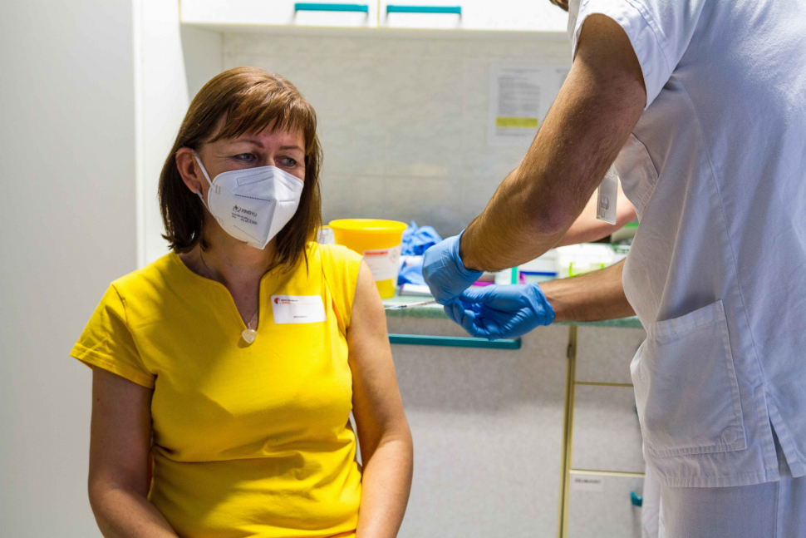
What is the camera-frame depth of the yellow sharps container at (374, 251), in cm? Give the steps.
Opposite edges: (382, 219), (382, 298)
True size across the line of sight ≈ 22.2 cm
Apparent size = 298 − 219 = 79 px
Focal length ≈ 670 px
Distance from the camera = focal length × true size ÷ apparent size = 670 × 22.2 ÷ 79 = 188.3 cm
